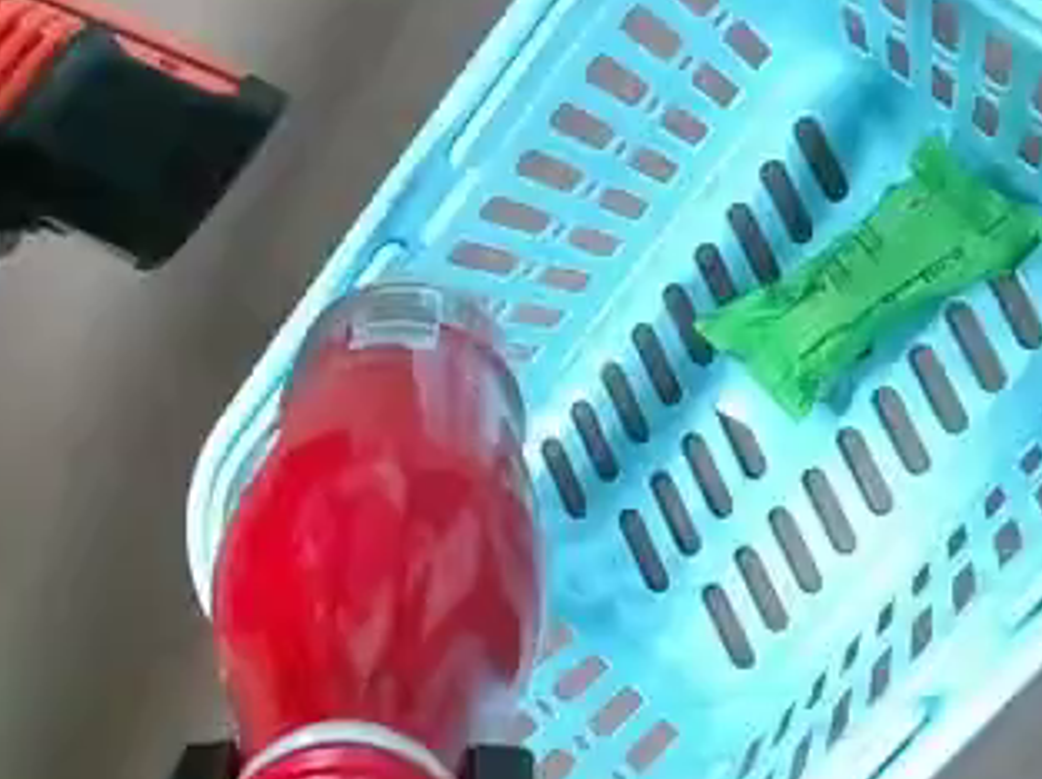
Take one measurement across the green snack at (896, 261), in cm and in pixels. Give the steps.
True size ≈ 10.9 cm
Edges: (756, 374), (990, 186)
Size in pixels = √((990 − 756)² + (374 − 186)²) = 300 px
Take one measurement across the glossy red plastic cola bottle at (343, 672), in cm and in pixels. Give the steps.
True size ≈ 3.8 cm
Edges: (225, 668), (517, 680)
Size in pixels = √((517 − 225)² + (680 − 668)²) = 292 px
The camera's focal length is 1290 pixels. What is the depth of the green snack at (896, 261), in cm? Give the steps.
Depth = focal length × true size / size in pixels = 1290 × 10.9 / 300 = 46.9 cm
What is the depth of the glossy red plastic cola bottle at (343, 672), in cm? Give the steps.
Depth = focal length × true size / size in pixels = 1290 × 3.8 / 292 = 16.8 cm
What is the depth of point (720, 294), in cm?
54.4
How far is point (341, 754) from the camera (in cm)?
13.2
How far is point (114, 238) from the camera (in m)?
0.269
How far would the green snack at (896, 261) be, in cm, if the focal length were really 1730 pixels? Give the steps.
Depth = focal length × true size / size in pixels = 1730 × 10.9 / 300 = 62.9 cm
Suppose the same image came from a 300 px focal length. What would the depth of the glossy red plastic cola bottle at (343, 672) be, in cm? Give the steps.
Depth = focal length × true size / size in pixels = 300 × 3.8 / 292 = 3.9 cm
